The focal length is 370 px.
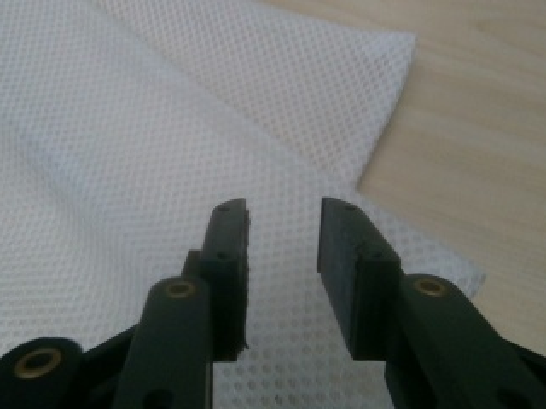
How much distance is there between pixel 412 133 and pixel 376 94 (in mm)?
26

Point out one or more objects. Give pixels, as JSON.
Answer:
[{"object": "mesh", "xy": [60, 171]}]

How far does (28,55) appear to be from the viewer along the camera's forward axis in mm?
208

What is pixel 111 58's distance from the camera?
0.663 ft

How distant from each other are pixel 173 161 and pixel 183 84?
0.045 metres

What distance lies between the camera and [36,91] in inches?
7.90

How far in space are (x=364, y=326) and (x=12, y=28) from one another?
0.258 metres

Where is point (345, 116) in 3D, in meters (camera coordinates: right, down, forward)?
(0.036, -0.045, 0.191)

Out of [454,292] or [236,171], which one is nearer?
[454,292]

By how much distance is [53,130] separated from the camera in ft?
0.631

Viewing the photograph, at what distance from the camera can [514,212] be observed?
17.0 cm

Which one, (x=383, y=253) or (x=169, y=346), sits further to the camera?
(x=383, y=253)

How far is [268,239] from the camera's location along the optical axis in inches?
6.49

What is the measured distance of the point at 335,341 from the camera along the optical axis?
0.454 ft

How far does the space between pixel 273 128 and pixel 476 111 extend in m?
0.099

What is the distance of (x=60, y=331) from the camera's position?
0.517 feet

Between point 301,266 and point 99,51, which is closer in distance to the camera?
point 301,266

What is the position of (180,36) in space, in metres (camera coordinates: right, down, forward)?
(-0.054, -0.097, 0.210)
